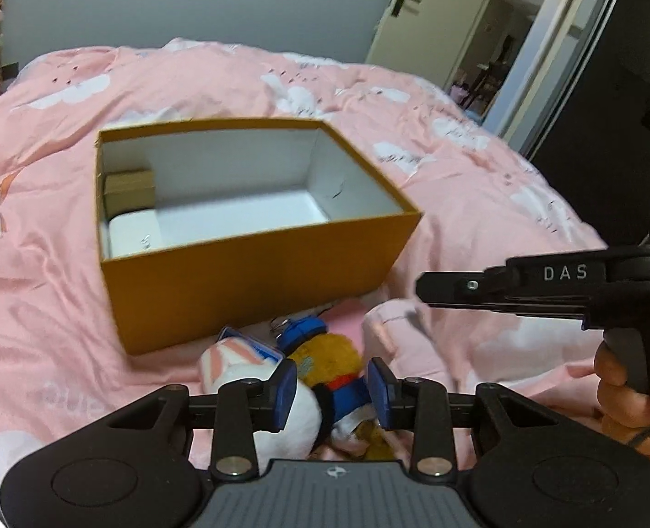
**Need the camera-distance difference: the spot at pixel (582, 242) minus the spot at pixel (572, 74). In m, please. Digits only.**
-0.96

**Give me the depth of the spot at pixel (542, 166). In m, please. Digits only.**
1.75

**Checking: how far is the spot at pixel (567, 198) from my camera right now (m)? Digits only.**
1.62

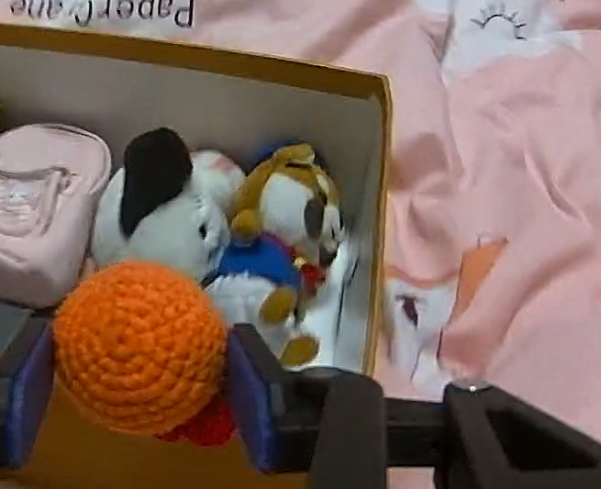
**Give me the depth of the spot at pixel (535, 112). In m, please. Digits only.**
0.49

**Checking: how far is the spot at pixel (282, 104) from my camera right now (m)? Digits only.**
0.38

